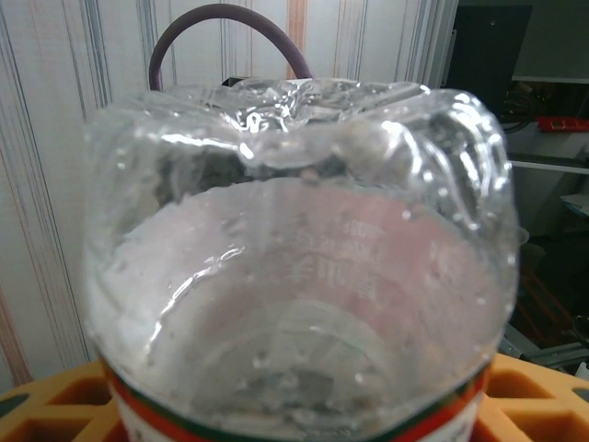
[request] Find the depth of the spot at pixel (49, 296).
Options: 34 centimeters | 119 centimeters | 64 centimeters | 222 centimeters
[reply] 64 centimeters
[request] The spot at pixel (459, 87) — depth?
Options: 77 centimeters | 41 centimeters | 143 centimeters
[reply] 77 centimeters
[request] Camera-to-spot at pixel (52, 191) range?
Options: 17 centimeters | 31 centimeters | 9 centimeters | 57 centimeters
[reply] 57 centimeters
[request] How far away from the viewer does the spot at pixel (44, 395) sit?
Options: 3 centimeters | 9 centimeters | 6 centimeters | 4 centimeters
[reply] 6 centimeters
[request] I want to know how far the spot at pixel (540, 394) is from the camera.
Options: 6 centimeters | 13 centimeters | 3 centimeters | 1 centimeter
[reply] 6 centimeters
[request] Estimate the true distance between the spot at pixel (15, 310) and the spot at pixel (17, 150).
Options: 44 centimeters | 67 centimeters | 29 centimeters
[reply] 29 centimeters
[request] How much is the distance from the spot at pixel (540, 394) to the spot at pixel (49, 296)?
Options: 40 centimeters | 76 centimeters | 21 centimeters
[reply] 76 centimeters
